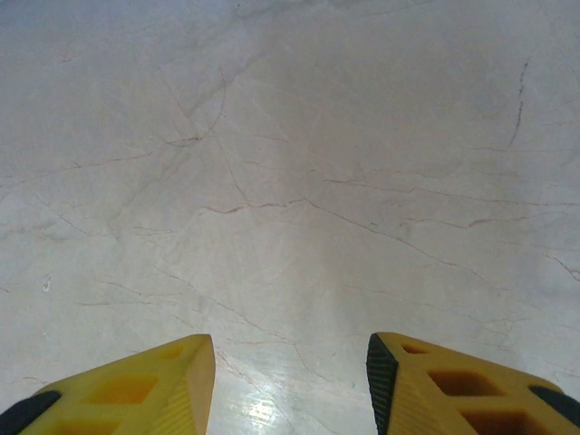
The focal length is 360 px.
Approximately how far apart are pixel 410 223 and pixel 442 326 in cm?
5.8

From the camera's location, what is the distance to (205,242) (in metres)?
0.229

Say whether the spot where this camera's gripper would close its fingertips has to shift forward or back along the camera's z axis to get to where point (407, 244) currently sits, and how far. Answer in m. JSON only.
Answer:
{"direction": "forward", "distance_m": 0.104}

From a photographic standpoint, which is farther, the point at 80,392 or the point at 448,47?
the point at 448,47

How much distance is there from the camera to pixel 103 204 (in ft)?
0.821

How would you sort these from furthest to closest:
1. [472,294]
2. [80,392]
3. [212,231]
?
[212,231] > [472,294] > [80,392]

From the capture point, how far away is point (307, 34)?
0.702 ft

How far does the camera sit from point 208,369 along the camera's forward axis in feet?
0.289

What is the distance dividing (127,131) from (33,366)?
18.9cm

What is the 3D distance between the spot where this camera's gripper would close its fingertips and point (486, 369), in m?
0.045

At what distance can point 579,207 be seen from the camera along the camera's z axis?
0.175 meters

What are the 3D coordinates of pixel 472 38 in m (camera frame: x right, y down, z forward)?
(0.100, -0.097, 0.190)

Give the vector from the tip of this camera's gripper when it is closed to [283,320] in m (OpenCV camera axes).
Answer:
(-0.003, 0.026, 0.122)

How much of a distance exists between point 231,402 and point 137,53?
9.53 inches

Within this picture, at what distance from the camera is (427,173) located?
0.638 ft

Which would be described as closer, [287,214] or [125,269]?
[287,214]

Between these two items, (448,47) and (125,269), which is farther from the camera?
(125,269)

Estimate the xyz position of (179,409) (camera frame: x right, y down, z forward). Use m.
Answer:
(-0.020, 0.035, 0.065)

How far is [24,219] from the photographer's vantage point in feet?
0.884

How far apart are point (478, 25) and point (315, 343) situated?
19.7cm

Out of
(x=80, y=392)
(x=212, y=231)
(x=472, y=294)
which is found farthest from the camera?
(x=212, y=231)

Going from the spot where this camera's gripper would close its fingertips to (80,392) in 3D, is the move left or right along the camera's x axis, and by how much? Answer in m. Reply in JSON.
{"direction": "left", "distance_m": 0.038}

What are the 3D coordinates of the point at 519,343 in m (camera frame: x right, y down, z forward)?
(0.120, 0.064, 0.181)

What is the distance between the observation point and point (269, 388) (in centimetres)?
21.6

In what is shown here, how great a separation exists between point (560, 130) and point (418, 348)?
164 mm

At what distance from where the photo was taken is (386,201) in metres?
0.200

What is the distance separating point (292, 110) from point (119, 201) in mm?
135
